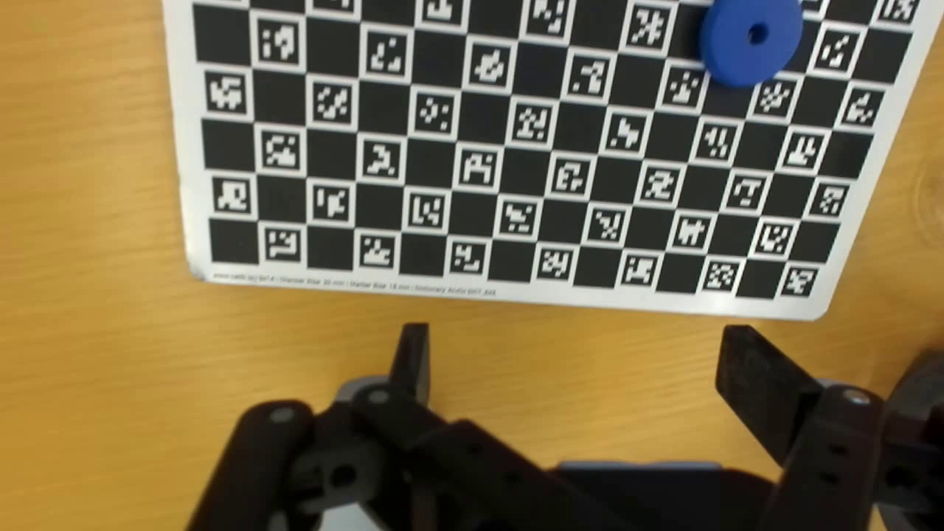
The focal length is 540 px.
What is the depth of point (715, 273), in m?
0.254
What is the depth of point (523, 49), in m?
0.210
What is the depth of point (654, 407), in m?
0.285
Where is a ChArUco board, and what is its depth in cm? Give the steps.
Location: (531, 148)
Opposite edges: (177, 160), (884, 160)
Span in pixels = 884 − 177 = 707 px
Real span ≈ 30.0 cm
Distance = focal length × real span ÷ span in pixels = 540 × 30.0 ÷ 707 = 22.9 cm
